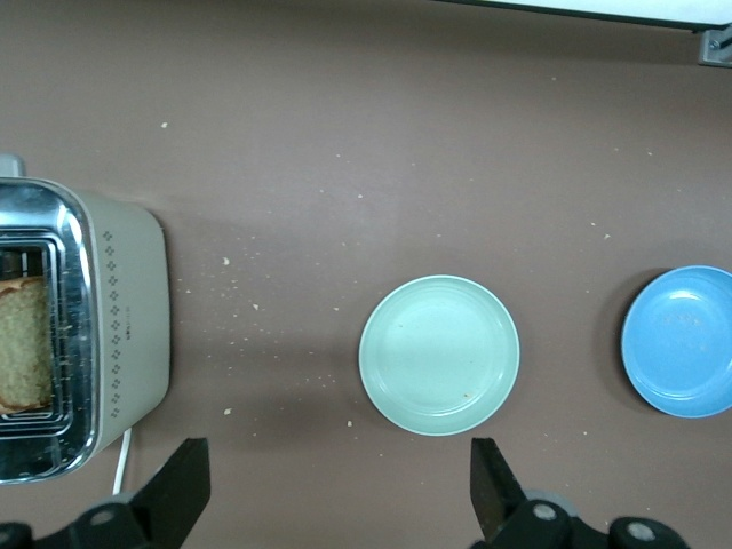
### Compute the position of the toaster relative to the camera in cm. Axis convention: x right, y up, z backward.
-22.7, -3.8, -40.0

